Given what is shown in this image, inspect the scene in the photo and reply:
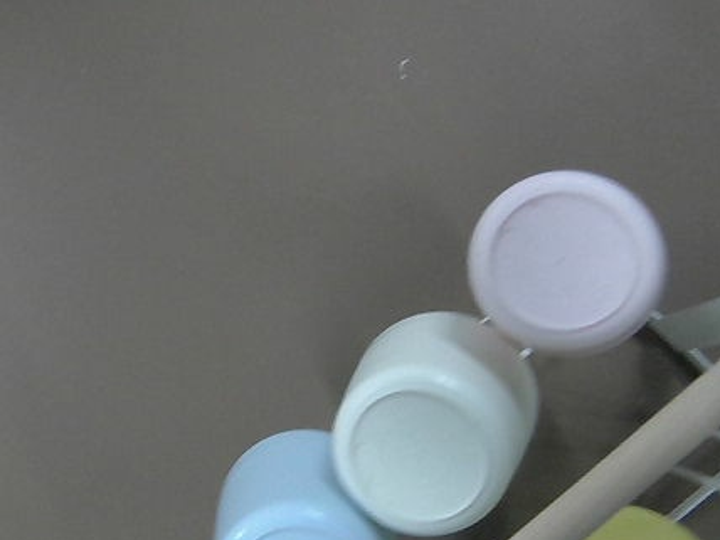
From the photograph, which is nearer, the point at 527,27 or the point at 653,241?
the point at 653,241

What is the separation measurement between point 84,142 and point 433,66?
0.674 feet

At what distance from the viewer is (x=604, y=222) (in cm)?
25.8

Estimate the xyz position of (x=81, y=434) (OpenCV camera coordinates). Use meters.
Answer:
(-0.156, 0.092, 0.424)

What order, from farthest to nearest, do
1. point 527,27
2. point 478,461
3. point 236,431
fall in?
1. point 527,27
2. point 236,431
3. point 478,461

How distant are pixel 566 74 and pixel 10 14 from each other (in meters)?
0.331

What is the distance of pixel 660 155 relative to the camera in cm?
42.3

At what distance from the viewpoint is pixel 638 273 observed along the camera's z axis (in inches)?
10.09

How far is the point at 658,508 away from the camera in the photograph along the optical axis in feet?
1.275

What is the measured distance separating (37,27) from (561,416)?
37.9 centimetres

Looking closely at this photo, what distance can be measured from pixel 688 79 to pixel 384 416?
0.911ft

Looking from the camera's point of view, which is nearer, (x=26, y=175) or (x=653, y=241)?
(x=653, y=241)

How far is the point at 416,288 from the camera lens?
422 millimetres

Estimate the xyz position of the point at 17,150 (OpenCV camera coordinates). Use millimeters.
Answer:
(-205, -72, 461)

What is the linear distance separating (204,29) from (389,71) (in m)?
0.113

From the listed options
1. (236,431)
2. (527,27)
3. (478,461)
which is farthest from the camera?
(527,27)

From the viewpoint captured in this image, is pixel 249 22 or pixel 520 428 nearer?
pixel 520 428

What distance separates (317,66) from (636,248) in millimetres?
250

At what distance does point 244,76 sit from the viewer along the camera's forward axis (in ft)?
1.493

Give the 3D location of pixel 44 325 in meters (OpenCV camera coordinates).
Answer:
(-0.182, 0.032, 0.439)

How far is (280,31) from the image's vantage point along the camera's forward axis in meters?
0.458

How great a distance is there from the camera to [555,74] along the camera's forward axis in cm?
43.7

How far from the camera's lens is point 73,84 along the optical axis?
465mm
